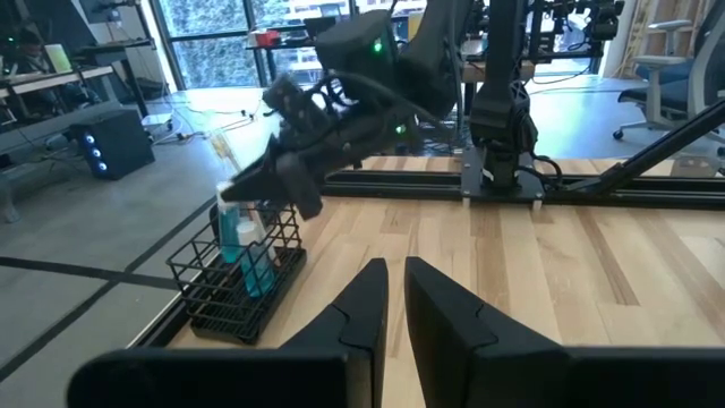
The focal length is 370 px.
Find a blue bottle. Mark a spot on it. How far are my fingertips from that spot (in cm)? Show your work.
Where the fingertips would meet: pixel (399, 271), depth ≈ 11.0 cm
Blue bottle: pixel (257, 270), depth ≈ 40.7 cm
Ahead = object depth − fingertip depth = 40.7 − 11.0 = 29.7 cm
Right of the fingertips ≈ -12.9 cm
Down from the fingertips ≈ 5.1 cm
Total distance = √(ahead² + right² + down²) = √(29.7² + (-12.9)² + 5.1²) = 32.8 cm
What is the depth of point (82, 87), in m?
3.369
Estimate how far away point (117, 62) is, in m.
3.557
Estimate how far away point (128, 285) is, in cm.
185.3
